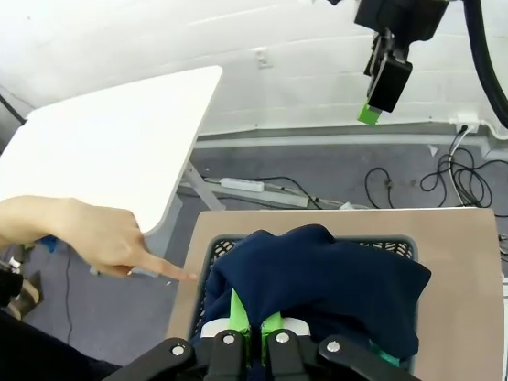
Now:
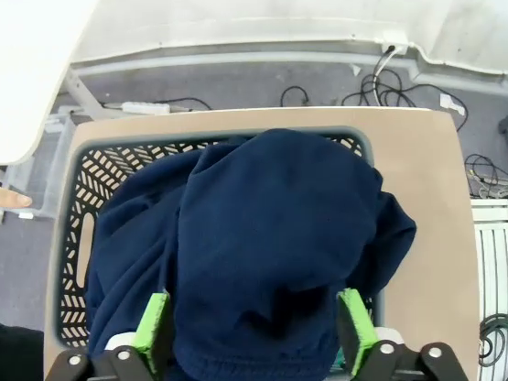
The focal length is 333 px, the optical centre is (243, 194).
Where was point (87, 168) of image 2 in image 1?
[217, 253]
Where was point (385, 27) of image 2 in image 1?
[458, 108]
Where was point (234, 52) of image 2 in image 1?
[323, 135]
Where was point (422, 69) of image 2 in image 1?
[493, 145]
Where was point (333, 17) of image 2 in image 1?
[411, 102]
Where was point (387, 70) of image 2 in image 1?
[461, 149]
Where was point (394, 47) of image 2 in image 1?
[466, 126]
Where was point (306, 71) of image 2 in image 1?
[388, 153]
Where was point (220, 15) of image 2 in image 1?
[309, 101]
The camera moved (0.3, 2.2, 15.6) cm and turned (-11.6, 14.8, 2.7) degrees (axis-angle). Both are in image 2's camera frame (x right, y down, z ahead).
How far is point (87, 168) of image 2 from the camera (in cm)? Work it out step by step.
In image 1: (217, 253)
Lens distortion: too large to triangulate
Depth by eye ≈ 34.0 cm
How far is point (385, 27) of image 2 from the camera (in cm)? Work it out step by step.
In image 1: (458, 108)
Lens distortion: too large to triangulate
Depth by eye ≈ 133.1 cm
